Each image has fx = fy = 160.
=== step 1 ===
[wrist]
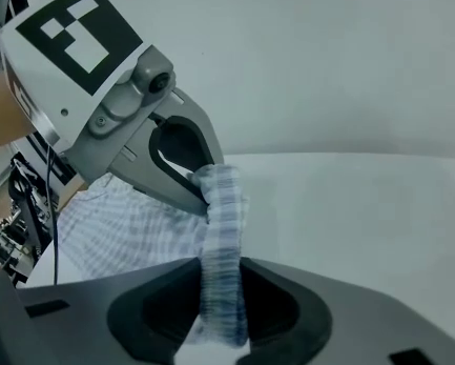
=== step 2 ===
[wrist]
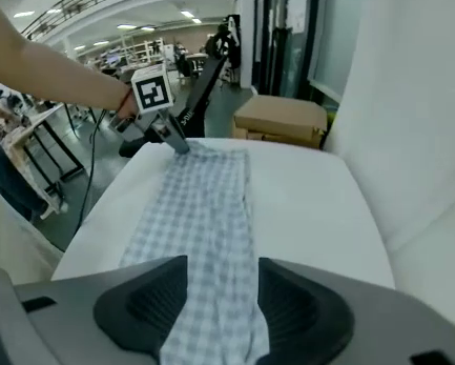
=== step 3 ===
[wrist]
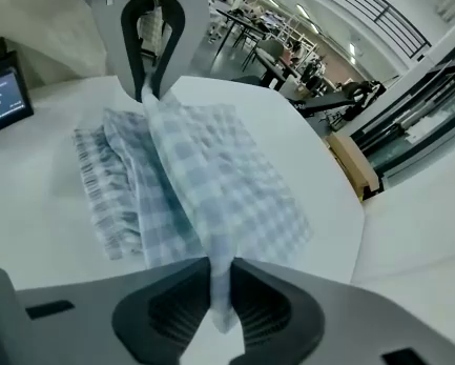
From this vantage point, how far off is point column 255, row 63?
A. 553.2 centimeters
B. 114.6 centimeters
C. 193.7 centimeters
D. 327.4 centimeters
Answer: D. 327.4 centimeters
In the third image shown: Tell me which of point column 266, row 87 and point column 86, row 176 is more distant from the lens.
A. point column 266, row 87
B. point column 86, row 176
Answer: A. point column 266, row 87
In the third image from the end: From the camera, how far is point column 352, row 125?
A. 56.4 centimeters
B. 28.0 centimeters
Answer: B. 28.0 centimeters
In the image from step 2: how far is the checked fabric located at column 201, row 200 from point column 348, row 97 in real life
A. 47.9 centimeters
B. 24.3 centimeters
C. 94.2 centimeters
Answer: A. 47.9 centimeters
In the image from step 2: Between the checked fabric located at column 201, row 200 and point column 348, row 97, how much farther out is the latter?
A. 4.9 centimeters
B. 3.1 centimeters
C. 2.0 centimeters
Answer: A. 4.9 centimeters
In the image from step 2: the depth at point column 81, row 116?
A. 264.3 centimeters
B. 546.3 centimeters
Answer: A. 264.3 centimeters
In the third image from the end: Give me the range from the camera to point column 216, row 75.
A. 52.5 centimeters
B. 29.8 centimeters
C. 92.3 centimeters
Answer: B. 29.8 centimeters
